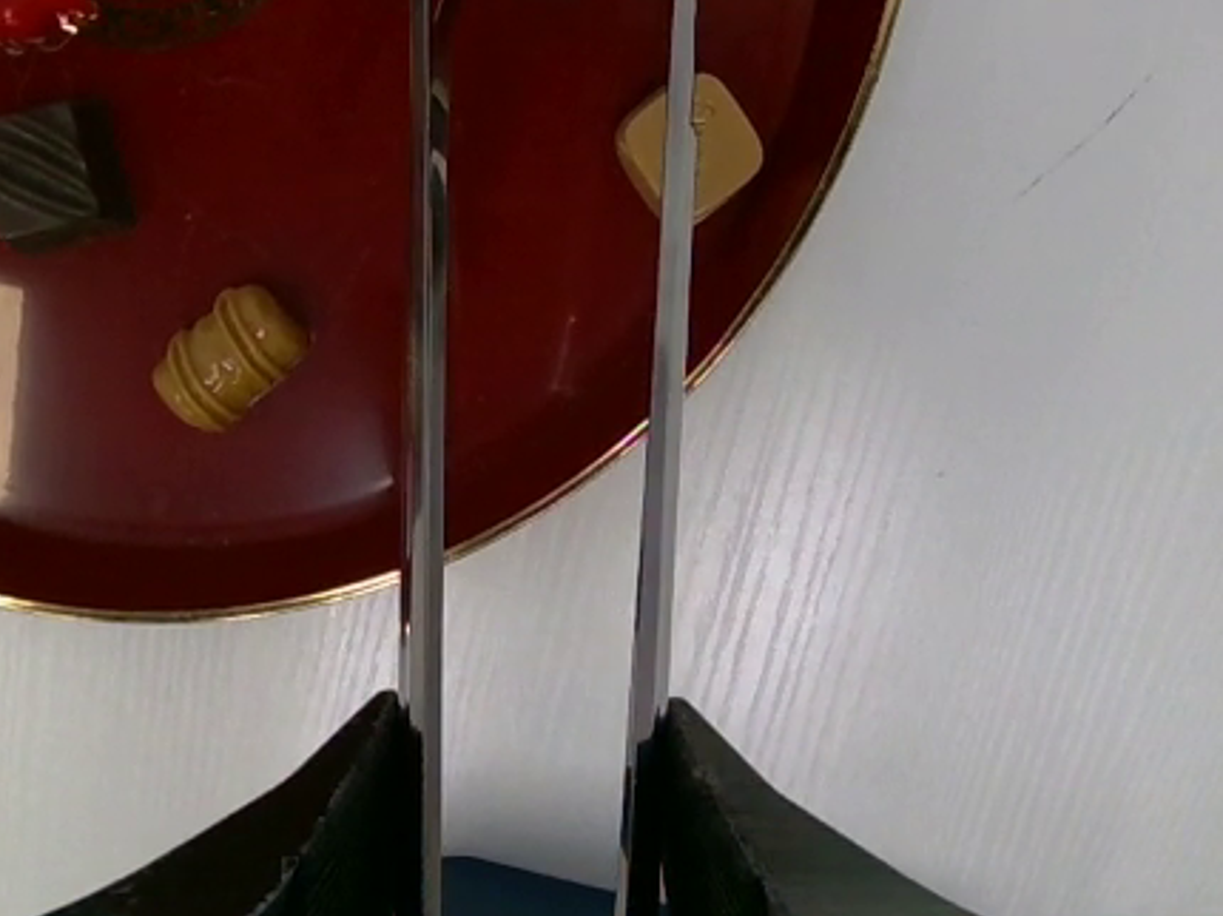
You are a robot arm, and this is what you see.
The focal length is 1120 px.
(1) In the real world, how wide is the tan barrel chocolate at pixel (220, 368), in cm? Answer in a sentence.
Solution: To fit around the tan barrel chocolate at pixel (220, 368), the fingers should spread 1.9 centimetres.
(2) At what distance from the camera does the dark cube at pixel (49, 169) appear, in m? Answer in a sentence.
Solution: Relative to the camera, the dark cube at pixel (49, 169) sits at a depth of 0.216 metres.
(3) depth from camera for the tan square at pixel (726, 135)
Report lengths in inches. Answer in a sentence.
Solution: The z-distance from the camera to the tan square at pixel (726, 135) is 8.9 inches.
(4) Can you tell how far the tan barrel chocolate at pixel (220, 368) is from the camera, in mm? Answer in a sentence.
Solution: The range from the camera to the tan barrel chocolate at pixel (220, 368) is 230 millimetres.
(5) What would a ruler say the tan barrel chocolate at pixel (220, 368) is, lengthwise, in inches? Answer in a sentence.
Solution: The longest visible dimension of the tan barrel chocolate at pixel (220, 368) is 1.2 inches.
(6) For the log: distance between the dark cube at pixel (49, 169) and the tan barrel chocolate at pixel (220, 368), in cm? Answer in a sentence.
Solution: The direct distance between the dark cube at pixel (49, 169) and the tan barrel chocolate at pixel (220, 368) works out to 4.9 centimetres.
